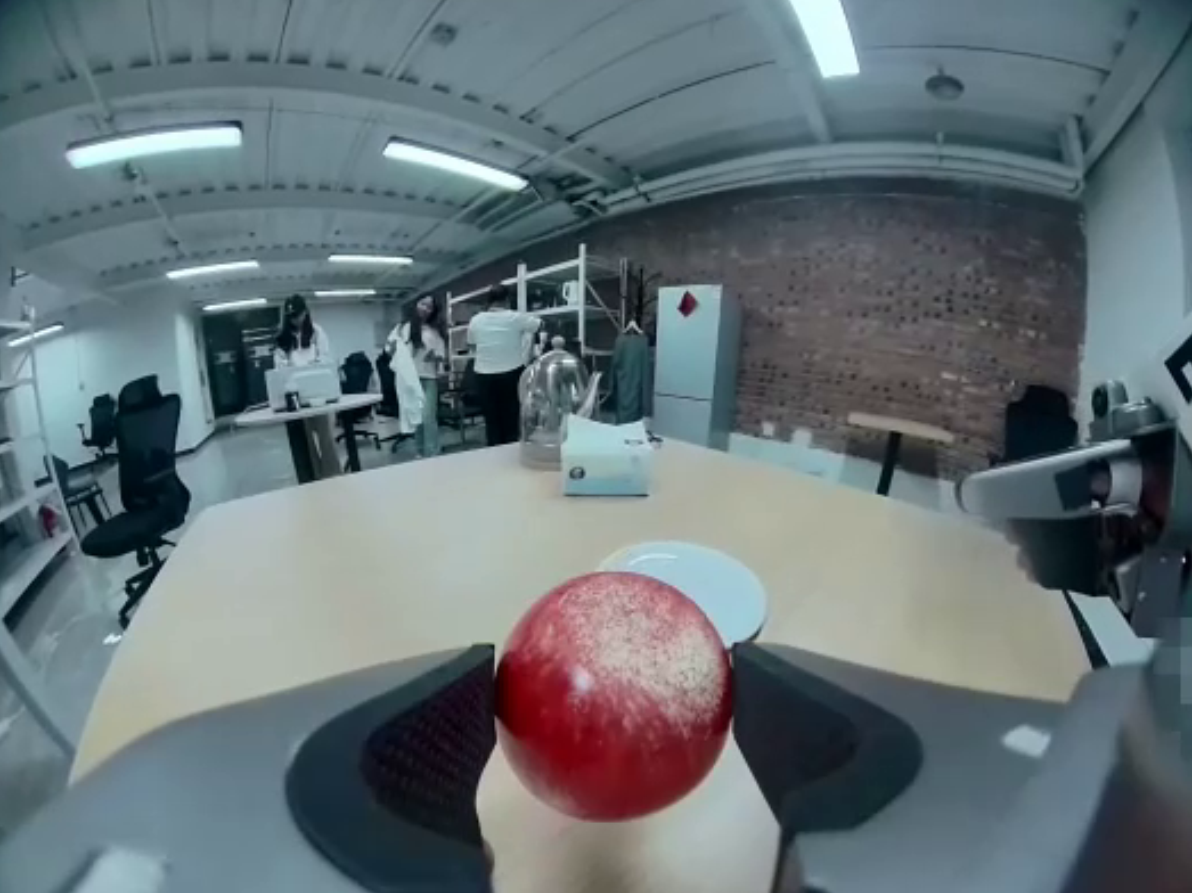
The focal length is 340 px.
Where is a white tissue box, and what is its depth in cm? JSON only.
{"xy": [607, 459], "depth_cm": 48.7}
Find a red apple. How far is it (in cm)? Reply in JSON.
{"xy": [616, 695], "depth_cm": 7.2}
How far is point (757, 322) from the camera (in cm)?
257.5
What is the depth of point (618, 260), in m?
3.215
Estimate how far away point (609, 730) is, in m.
0.069
